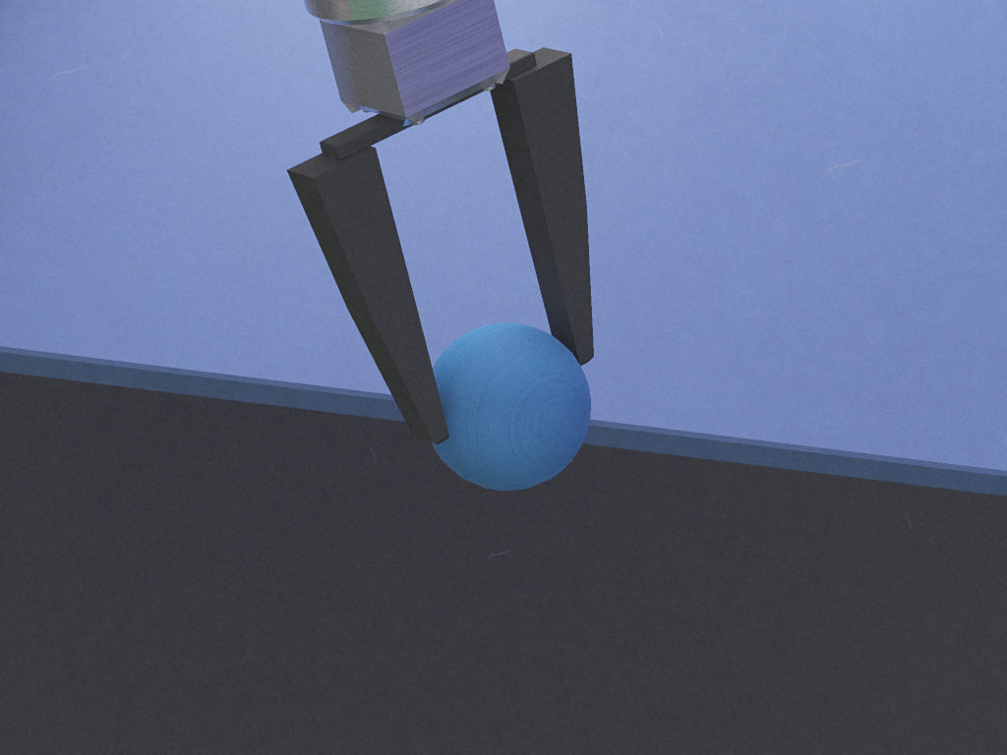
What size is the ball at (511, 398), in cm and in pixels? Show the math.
Real span ~ 6.6 cm
Opposite edges: (510, 490), (512, 323)
Span in the image = sqrt((512 - 510)**2 + (490 - 323)**2) = 167 px
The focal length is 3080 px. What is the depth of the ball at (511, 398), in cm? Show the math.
Distance = focal length * real span / span in the image = 3080 * 6.6 / 167 = 121.7 cm
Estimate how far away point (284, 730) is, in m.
2.00
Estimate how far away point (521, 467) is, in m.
1.20
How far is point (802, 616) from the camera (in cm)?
203.4
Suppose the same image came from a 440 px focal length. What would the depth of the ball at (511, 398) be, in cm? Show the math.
Distance = focal length * real span / span in the image = 440 * 6.6 / 167 = 17.4 cm
